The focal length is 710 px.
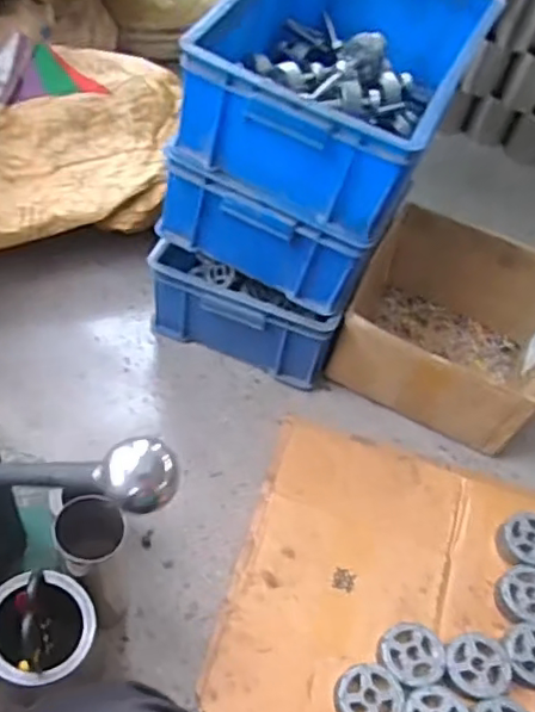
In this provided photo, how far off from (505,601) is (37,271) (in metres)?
0.90

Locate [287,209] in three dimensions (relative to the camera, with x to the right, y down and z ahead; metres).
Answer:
(0.017, -0.179, 0.955)

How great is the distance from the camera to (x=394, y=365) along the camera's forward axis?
3.488 ft

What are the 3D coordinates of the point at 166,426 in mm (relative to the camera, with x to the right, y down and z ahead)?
(-162, 115, 1086)

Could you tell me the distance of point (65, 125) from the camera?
1231 millimetres

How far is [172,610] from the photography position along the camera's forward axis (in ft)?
2.96

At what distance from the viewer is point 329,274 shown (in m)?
1.01

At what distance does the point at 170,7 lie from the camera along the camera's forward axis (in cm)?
160.4

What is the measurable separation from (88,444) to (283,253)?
38.9 cm

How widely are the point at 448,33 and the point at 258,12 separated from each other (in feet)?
1.00

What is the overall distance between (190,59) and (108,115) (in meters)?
0.43

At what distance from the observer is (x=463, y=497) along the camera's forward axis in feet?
3.47

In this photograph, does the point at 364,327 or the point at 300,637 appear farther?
the point at 364,327

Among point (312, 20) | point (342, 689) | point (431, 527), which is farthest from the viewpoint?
point (312, 20)

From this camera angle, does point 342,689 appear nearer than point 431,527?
Yes

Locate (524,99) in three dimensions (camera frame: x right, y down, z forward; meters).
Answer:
(0.496, -0.493, 1.586)

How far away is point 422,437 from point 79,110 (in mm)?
790

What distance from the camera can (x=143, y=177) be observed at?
121.6 centimetres

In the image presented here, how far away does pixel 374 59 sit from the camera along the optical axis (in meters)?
1.02

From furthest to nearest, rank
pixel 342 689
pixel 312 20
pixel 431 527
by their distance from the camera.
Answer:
pixel 312 20 > pixel 431 527 > pixel 342 689

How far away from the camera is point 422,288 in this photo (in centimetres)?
131.9

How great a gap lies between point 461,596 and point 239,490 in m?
0.33

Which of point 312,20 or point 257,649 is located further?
point 312,20
